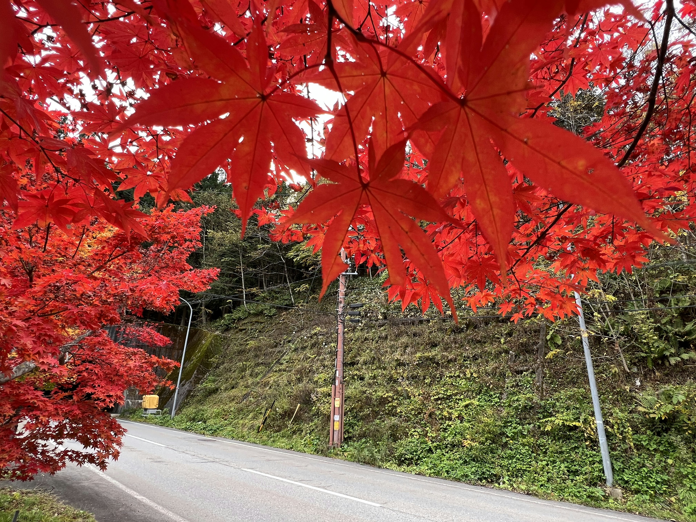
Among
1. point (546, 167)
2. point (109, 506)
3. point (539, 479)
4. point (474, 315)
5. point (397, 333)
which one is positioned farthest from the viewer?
point (397, 333)

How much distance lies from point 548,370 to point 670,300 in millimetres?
2239

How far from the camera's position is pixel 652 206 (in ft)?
4.46

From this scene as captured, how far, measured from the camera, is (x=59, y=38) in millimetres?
1023

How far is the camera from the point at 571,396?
18.8 feet

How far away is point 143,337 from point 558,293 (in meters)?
5.65

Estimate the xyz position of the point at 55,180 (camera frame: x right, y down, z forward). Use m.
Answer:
(-1.12, -0.31, 1.40)

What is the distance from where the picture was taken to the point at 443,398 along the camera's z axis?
6.89m

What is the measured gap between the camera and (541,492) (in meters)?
4.82

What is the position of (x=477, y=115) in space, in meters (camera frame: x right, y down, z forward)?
(0.11, -0.12, 0.31)

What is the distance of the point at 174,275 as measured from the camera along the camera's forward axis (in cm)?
405

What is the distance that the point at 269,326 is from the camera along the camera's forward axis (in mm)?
13344

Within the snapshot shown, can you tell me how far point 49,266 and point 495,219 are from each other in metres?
3.28

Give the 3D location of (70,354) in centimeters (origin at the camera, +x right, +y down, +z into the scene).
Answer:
(-259, 87, 345)

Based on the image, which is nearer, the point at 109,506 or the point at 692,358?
the point at 109,506

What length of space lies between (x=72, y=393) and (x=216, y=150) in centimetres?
372

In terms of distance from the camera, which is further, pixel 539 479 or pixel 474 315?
pixel 474 315

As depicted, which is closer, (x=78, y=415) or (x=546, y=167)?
(x=546, y=167)

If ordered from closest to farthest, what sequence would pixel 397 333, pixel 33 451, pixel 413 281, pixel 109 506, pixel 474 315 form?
pixel 413 281 < pixel 33 451 < pixel 109 506 < pixel 474 315 < pixel 397 333

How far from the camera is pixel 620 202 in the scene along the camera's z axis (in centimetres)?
25

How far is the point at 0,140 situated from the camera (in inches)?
27.7

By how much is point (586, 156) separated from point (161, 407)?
14906 millimetres

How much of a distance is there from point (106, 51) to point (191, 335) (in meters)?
15.0
